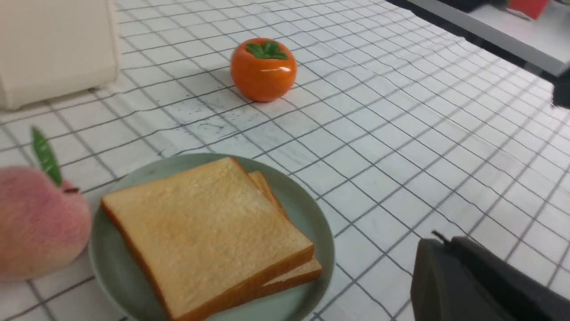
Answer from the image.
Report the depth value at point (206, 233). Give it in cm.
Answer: It's 28.5 centimetres away.
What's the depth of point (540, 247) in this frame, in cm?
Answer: Roughly 44.5 centimetres from the viewpoint.
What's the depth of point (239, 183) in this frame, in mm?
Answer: Depth: 334 millimetres.
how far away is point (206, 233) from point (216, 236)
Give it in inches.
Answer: My estimate is 0.3 inches.
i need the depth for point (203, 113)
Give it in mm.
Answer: Estimated at 494 millimetres.
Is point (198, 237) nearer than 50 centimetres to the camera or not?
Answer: yes
